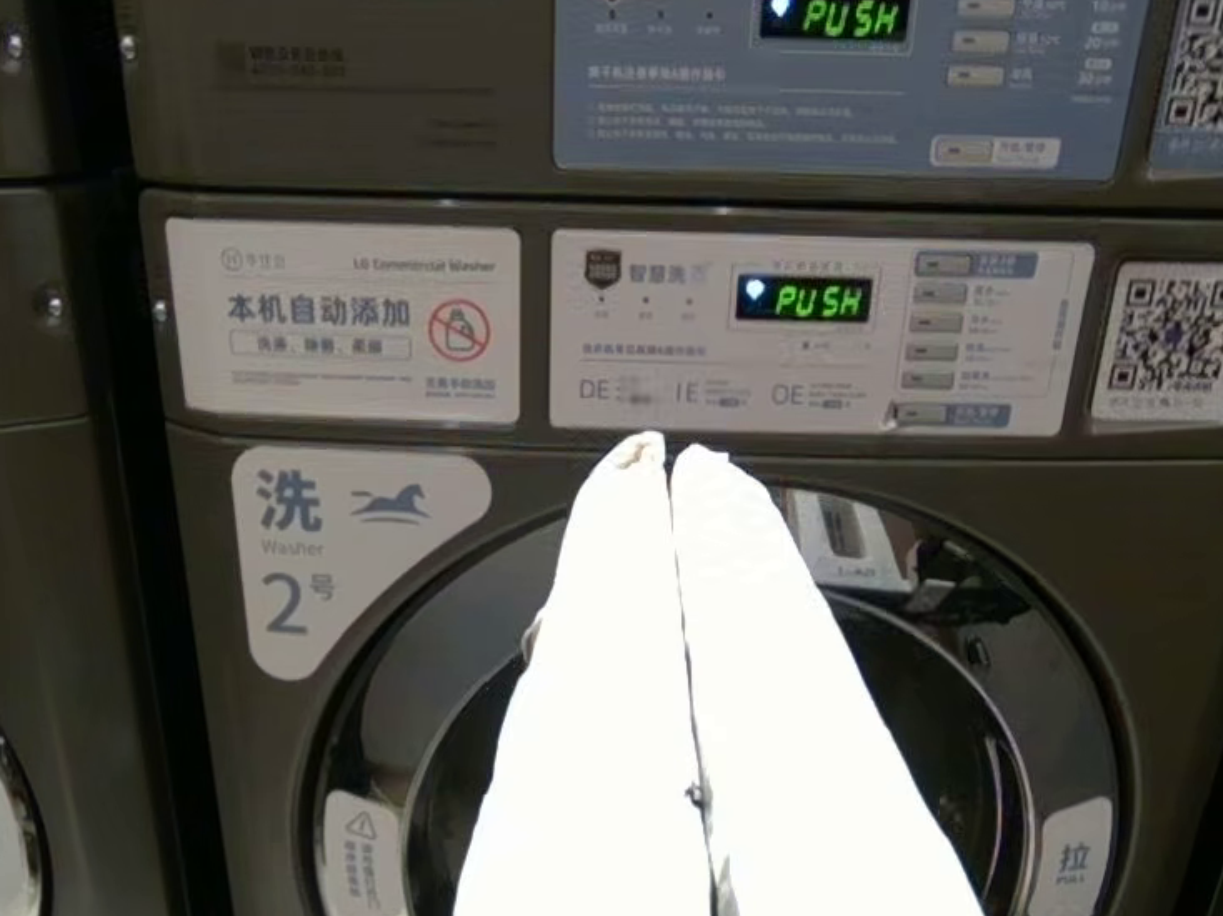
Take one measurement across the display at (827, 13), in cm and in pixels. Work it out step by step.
Actual span ≈ 7.0 cm
Edges: (760, 13), (907, 13)
Span in the image = 907 - 760 = 147 px
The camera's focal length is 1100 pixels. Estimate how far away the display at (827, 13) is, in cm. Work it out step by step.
Depth = focal length * actual span / span in the image = 1100 * 7.0 / 147 = 52.4 cm
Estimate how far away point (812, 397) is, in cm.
59.4
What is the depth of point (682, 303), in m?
0.576
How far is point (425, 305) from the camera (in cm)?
58.2
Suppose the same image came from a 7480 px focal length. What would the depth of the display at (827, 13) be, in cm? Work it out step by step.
Depth = focal length * actual span / span in the image = 7480 * 7.0 / 147 = 356.2 cm
